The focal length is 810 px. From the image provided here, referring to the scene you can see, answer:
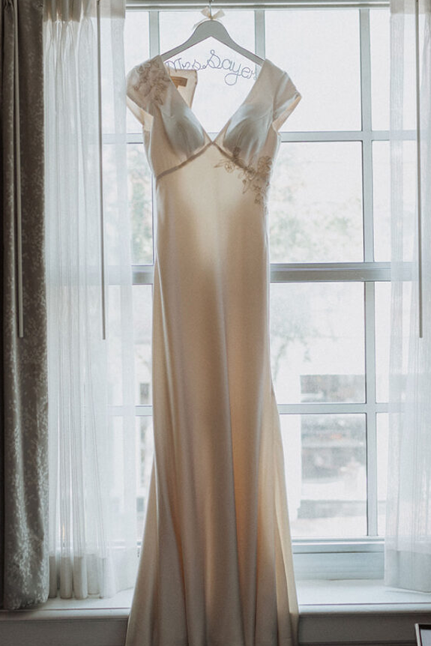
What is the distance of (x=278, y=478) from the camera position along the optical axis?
2081 mm

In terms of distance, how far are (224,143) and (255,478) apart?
84 centimetres

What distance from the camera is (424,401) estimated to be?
7.18ft

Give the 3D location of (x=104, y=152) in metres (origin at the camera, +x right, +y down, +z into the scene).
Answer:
(-0.30, -0.46, 2.17)

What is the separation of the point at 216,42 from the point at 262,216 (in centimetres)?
48

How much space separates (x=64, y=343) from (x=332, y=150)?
0.95 m

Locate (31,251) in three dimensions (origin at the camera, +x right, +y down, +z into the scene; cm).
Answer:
(-49, -19, 210)

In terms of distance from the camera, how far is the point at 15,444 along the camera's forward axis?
2.06 m

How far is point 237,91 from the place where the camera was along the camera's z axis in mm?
2128

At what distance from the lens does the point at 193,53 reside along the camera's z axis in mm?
2091

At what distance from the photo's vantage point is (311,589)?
2.29 meters

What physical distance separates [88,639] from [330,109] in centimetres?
159

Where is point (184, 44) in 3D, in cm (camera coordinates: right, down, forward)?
(-8, -72, 206)

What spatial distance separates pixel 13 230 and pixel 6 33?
0.52 meters

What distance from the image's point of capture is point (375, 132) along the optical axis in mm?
2348

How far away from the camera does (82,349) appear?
2.16 meters

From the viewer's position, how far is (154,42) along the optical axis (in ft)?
7.51

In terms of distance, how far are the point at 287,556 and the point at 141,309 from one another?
0.78 m
